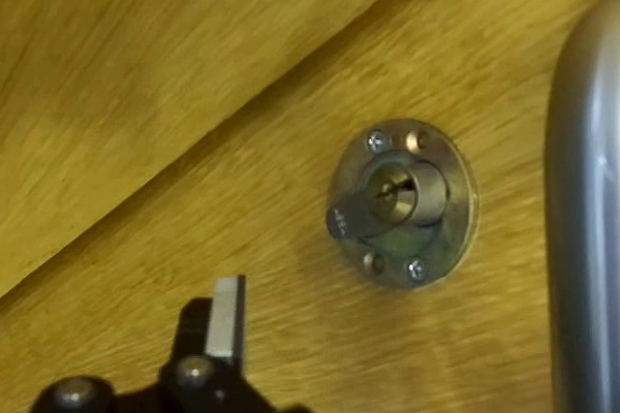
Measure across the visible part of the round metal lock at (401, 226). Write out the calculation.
Real size ≈ 4.6 cm
Edges: (401, 120), (401, 288)
Size in pixels = 288 − 120 = 168 px
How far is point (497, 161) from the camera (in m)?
0.175
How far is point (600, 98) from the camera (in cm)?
10.2
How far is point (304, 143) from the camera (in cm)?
22.2
